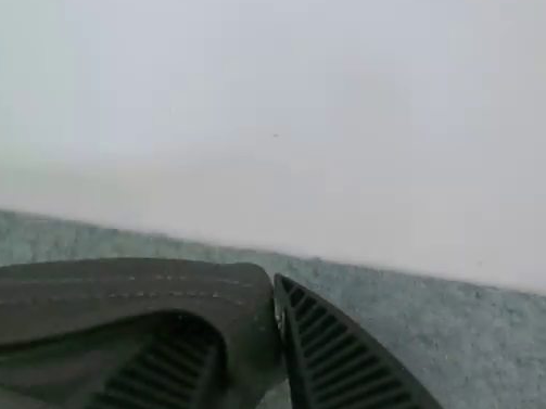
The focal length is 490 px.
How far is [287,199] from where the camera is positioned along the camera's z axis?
1.334ft

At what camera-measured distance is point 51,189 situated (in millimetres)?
404

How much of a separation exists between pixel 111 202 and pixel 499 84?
310mm

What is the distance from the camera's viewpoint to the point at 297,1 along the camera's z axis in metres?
0.28

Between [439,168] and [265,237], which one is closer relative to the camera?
[439,168]

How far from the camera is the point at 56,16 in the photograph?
0.30 m

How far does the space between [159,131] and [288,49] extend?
0.12 m

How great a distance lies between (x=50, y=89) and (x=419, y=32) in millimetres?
243

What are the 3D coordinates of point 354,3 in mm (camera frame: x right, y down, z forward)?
(48, -119, 285)

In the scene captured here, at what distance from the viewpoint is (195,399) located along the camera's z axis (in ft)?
0.29

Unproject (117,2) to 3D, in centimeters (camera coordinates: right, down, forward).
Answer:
(-9.0, -11.8, 29.1)

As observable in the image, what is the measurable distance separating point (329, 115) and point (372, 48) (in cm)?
5.8

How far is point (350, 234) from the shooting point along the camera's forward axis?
43.8cm

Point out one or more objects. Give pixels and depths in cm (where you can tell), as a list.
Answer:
- folded hem (108, 293)
- pale wall (291, 64): 31.6 cm

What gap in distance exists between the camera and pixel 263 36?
30.2 cm

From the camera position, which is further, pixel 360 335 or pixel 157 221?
pixel 157 221

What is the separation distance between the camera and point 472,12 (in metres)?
0.28

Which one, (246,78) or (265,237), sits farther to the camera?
(265,237)
